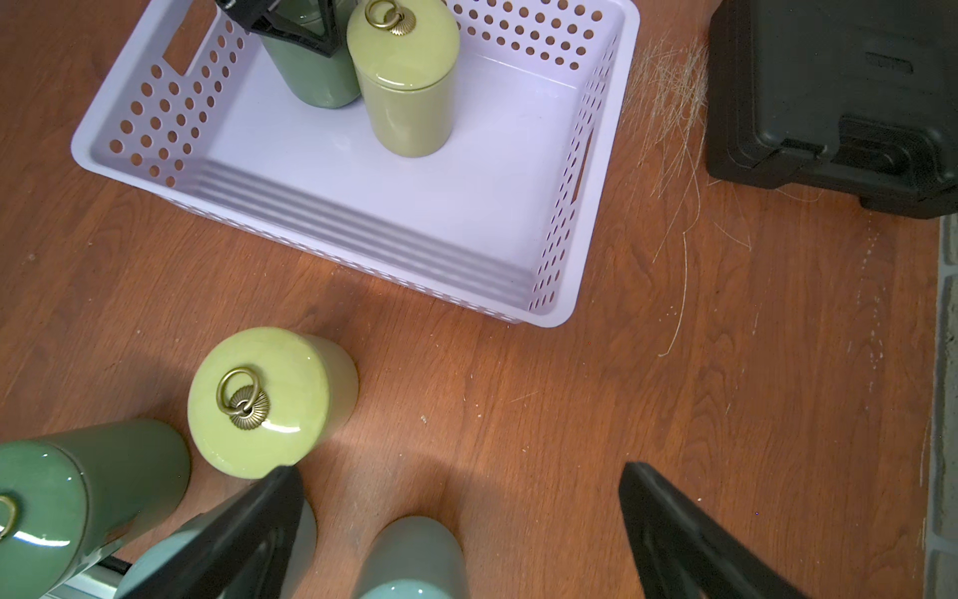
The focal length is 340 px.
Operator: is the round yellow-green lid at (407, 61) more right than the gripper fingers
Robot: No.
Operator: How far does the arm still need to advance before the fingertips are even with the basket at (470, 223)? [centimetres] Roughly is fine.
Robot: Approx. 24 cm.
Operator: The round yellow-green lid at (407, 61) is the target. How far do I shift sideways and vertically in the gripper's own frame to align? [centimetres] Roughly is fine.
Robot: Move the gripper 4 cm left and 12 cm up.
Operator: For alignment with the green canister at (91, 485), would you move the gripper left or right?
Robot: I'm going with left.
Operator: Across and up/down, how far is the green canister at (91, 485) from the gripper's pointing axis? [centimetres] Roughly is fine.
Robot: The alignment correction needed for the green canister at (91, 485) in the end effector's frame is 20 cm left and 8 cm down.
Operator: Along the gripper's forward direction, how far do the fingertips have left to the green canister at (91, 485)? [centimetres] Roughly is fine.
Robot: Looks like 6 cm.
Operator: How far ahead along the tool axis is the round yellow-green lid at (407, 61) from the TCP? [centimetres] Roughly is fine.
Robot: Roughly 21 cm ahead of the tips.
